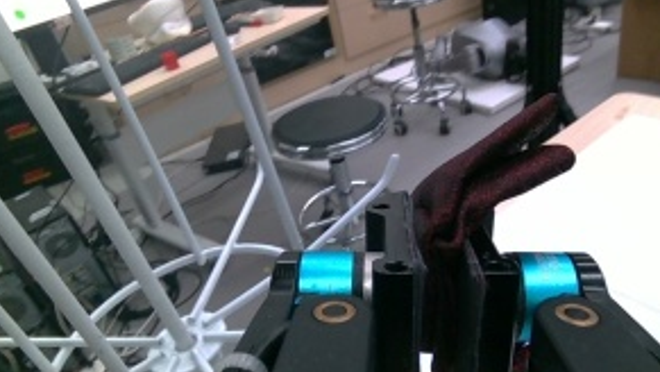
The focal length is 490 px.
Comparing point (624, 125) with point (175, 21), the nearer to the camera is point (624, 125).
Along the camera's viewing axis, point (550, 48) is 1.45 metres out.
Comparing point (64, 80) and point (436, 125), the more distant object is point (436, 125).
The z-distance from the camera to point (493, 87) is 2.36 metres.
